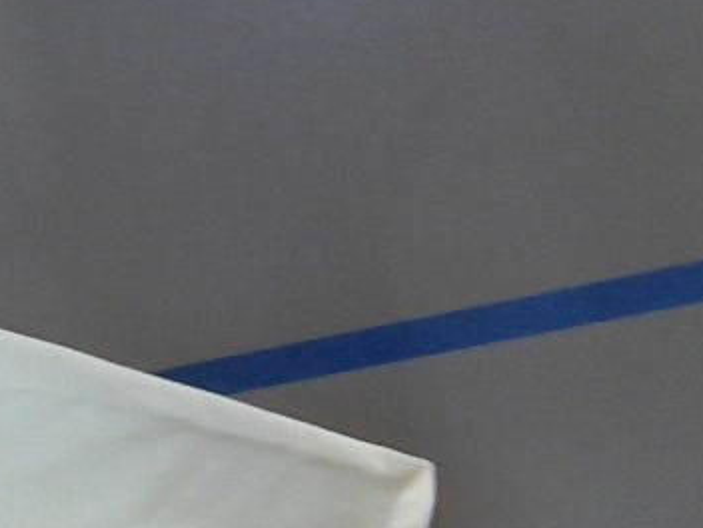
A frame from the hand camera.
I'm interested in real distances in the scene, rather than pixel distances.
> how far away is point x=418, y=75 from point x=172, y=87
approx. 6.4 centimetres
> how far between point x=104, y=169 and point x=534, y=255
approx. 11.4 centimetres
> quick q: point x=104, y=169 under 20 centimetres from the cam?
no
> Can you estimate how far point x=284, y=437 is from point x=52, y=371?
approx. 6.5 centimetres
> If I'm looking through this camera, how far away is point x=284, y=437?
approx. 23.9 centimetres
> From this vantage point, how far off is point x=418, y=75?
approx. 23.9 centimetres
> what depth is point x=370, y=83 at
approx. 24.0 centimetres
> what depth is point x=534, y=255 at
approx. 24.0 centimetres
